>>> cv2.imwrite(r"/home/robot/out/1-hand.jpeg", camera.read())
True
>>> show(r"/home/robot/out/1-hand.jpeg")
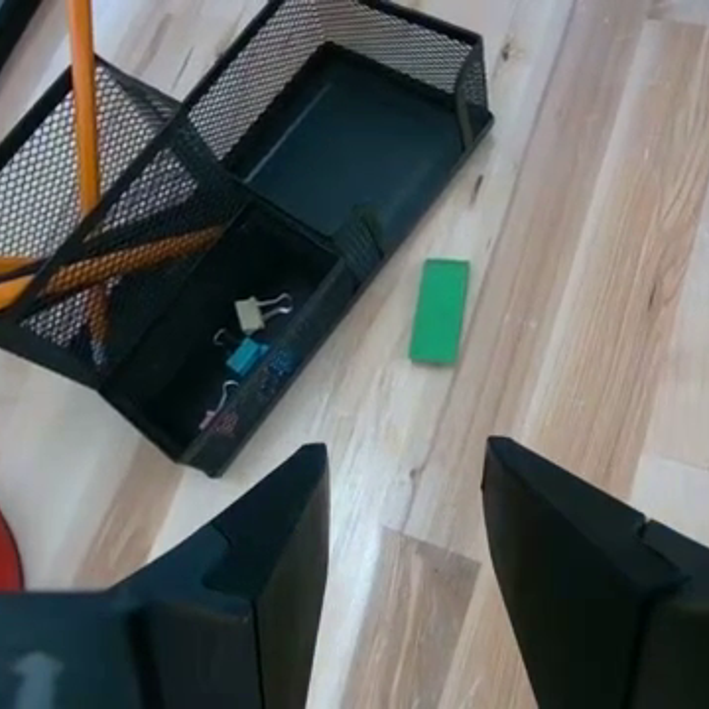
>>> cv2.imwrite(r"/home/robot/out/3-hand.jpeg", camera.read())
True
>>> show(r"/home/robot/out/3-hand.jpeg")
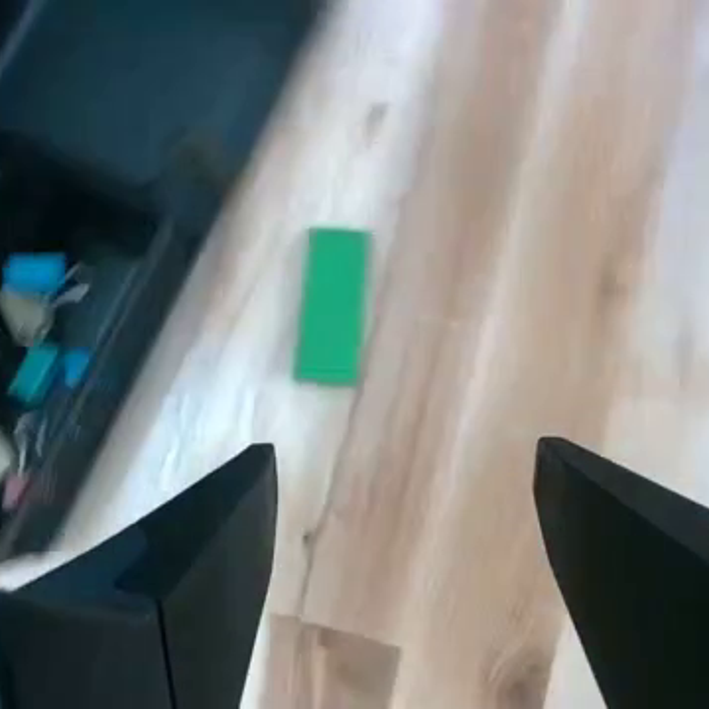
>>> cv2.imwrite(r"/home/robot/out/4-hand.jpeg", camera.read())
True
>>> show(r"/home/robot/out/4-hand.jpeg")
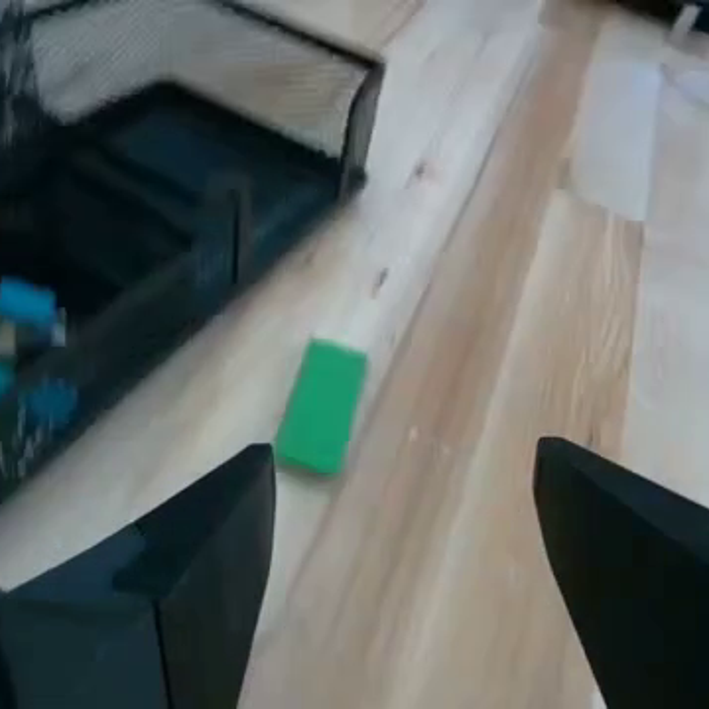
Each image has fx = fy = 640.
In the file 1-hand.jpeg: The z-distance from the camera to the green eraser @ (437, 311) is 27 centimetres.
